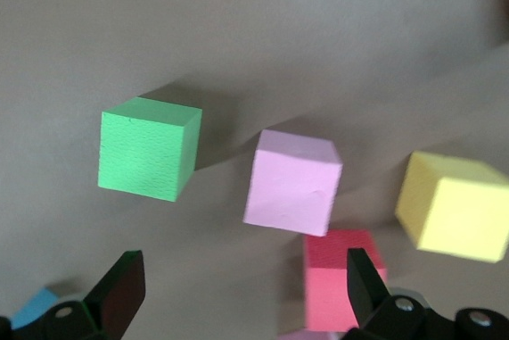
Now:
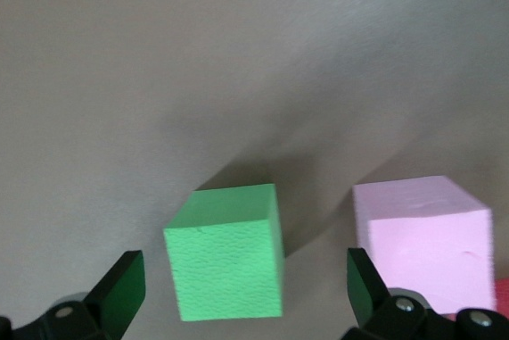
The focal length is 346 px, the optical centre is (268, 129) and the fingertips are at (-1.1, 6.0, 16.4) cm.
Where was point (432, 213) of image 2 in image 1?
[303, 157]
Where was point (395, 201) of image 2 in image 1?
[285, 145]
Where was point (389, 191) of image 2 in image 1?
[285, 139]
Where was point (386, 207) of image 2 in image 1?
[276, 146]
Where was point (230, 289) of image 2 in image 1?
[141, 171]
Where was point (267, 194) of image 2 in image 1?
[193, 114]
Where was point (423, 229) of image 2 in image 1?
[293, 167]
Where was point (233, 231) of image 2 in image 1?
[155, 129]
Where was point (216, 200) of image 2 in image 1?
[151, 106]
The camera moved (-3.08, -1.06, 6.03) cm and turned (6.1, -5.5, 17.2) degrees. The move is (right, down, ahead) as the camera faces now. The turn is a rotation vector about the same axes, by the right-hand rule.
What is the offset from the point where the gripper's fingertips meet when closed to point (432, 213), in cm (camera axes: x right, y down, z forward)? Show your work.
Same point in image 1: (303, 157)
Lens distortion: small
Corrected for the turn = (303, 157) rotated by (-6.1, 5.5, -17.2) degrees = (350, 178)
Disparity in x = 350 - 432 = -82 px
Pixels from centre = 350 - 268 = 82 px
Depth = (focal length * move right - pixels from centre * move ahead) / disparity = (346 * (-3.08) - 82 * 6.03) / (-82) = (-1065.68 - 494.46) / (-82) = -1560.14 / (-82) = 19.0 cm
Right of the camera = (x - centre x) * depth / focal length = (432 - 268) * 19.0 / 346 = 9.0 cm
Down from the camera = (y - centre y) * depth / focal length = (213 - 129) * 19.0 / 346 = 4.6 cm
Offset = (right, down, depth) - fingertips = (9.0, 4.6, 19.0) - (-1.1, 6.0, 16.4) = (10.1, -1.4, 2.6) cm
Between the fingers? no
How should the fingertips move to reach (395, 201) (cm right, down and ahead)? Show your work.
Same point in image 1: (285, 145)
Lens distortion: small
Corrected for the turn = (285, 145) rotated by (-6.1, 5.5, -17.2) degrees = (328, 171)
Disparity in x = 328 - 395 = -67 px
Pixels from centre = 328 - 268 = 60 px
Depth = (focal length * move right - pixels from centre * move ahead) / disparity = (346 * (-3.08) - 60 * 6.03) / (-67) = (-1065.68 - 361.8) / (-67) = -1427.48 / (-67) = 21.3 cm
Right of the camera = (x - centre x) * depth / focal length = (395 - 268) * 21.3 / 346 = 7.8 cm
Down from the camera = (y - centre y) * depth / focal length = (201 - 129) * 21.3 / 346 = 4.4 cm
Offset = (right, down, depth) - fingertips = (7.8, 4.4, 21.3) - (-1.1, 6.0, 16.4) = (8.9, -1.6, 4.9) cm
Between the fingers? no
